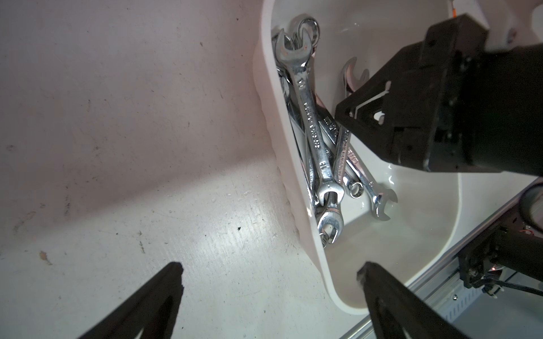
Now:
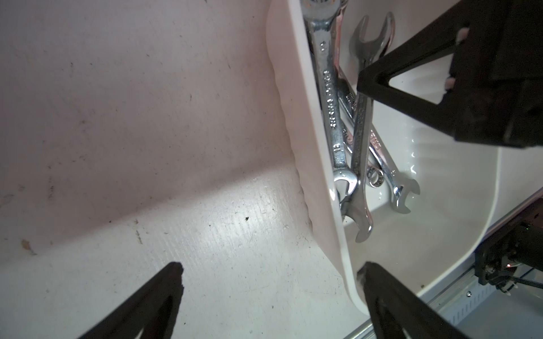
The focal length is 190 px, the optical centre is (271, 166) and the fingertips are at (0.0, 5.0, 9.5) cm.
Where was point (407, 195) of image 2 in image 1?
[386, 203]
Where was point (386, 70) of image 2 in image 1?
[351, 105]
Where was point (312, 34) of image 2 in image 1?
[291, 74]
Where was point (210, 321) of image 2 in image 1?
[206, 326]
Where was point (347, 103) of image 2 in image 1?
[327, 128]
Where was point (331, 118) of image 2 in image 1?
[315, 140]
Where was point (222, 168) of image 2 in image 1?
[216, 184]
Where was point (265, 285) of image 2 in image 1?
[257, 290]
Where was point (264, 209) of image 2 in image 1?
[255, 219]
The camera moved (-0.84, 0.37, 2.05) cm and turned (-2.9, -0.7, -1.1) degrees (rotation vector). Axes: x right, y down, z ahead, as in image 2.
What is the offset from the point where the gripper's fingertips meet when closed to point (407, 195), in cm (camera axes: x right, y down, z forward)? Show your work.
Match in image 1: (386, 203)
Lens distortion: small
Corrected for the turn = (386, 203) rotated by (2.9, 0.7, 1.1) degrees = (388, 196)
Parallax in x = 388 - 407 = -19 px
Pixels from centre = 388 - 271 = 117 px
Depth = (focal length · move right - pixels from centre · move ahead) / parallax = (190 · (-0.84) - 117 · 2.05) / (-19) = (-159.6 - 239.85) / (-19) = -399.45 / (-19) = 21.0 cm
Right of the camera ≈ 15.0 cm
Down from the camera ≈ 2.9 cm
From the fingertips = (right, down, depth) - fingertips = (15.0, 2.9, 21.0) - (0.0, 5.0, 9.5) = (15.0, -2.1, 11.5) cm
Would the fingertips close on that exact spot? no
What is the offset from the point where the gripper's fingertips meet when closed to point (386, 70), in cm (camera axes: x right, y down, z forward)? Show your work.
Match in image 1: (351, 105)
Lens distortion: small
Corrected for the turn = (351, 105) rotated by (2.9, 0.7, 1.1) degrees = (356, 95)
Parallax in x = 356 - 386 = -30 px
Pixels from centre = 356 - 271 = 85 px
Depth = (focal length · move right - pixels from centre · move ahead) / parallax = (190 · (-0.84) - 85 · 2.05) / (-30) = (-159.6 - 174.25) / (-30) = -333.85 / (-30) = 11.1 cm
Right of the camera ≈ 6.8 cm
Down from the camera ≈ -5.3 cm
From the fingertips = (right, down, depth) - fingertips = (6.8, -5.3, 11.1) - (0.0, 5.0, 9.5) = (6.8, -10.3, 1.6) cm
Would the fingertips close on that exact spot? no
